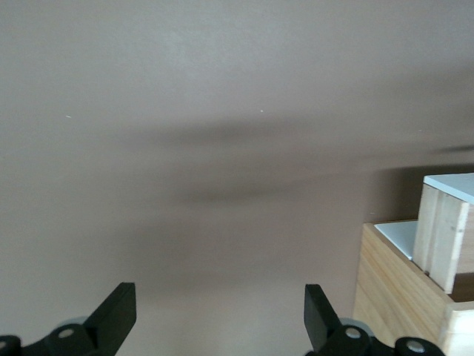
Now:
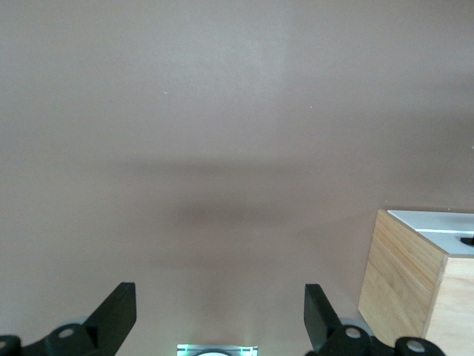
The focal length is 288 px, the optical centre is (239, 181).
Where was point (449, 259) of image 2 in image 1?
[453, 312]
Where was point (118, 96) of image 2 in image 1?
[9, 131]
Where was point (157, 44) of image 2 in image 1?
[42, 56]
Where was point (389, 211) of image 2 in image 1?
[376, 226]
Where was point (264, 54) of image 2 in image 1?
[188, 51]
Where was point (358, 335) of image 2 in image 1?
on the gripper
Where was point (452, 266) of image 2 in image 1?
[458, 321]
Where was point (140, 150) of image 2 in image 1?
[54, 192]
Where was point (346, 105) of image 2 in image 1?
[308, 104]
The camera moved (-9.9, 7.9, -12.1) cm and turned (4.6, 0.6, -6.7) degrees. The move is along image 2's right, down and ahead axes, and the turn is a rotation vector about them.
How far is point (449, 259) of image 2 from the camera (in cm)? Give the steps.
Match in image 1: (453, 312)
Lens distortion: small
Corrected for the turn = (453, 312) rotated by (-4.6, -0.6, 6.7) degrees = (439, 365)
Parallax in y = 365 - 259 = 106 px
Pixels from centre = 365 - 181 = 184 px
Depth = (focal length * move down - pixels from centre * move ahead) / parallax = (288 * 7.9 - 184 * (-12.1)) / 106 = (2275.2 - (-2226.4)) / 106 = 4501.6 / 106 = 42.5 cm
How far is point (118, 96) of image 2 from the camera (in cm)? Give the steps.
Match in image 1: (9, 131)
Lens distortion: small
Corrected for the turn = (9, 131) rotated by (-4.6, -0.6, 6.7) degrees = (13, 128)
Parallax in x = 13 - 118 = -105 px
Pixels from centre = 13 - 239 = -226 px
Depth = (focal length * move right - pixels from centre * move ahead) / parallax = (288 * (-9.9) - (-226) * (-12.1)) / (-105) = (-2851.2 - 2734.6) / (-105) = -5585.8 / (-105) = 53.2 cm
